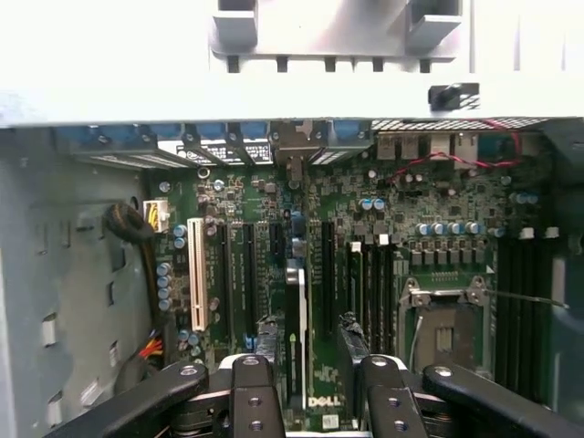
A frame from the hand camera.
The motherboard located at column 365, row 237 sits 26.8 cm from the camera.
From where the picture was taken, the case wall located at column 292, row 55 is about 29.2 cm away.
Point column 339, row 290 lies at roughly 28.8 cm from the camera.
